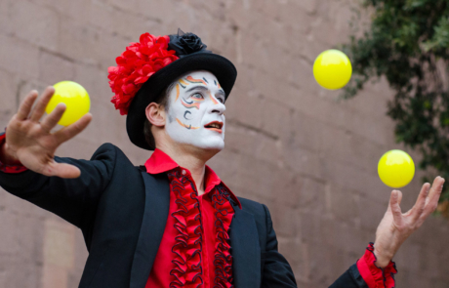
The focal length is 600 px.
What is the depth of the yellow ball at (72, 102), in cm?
216.4
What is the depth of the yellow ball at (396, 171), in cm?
291.2
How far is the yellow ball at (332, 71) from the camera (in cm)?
315.6
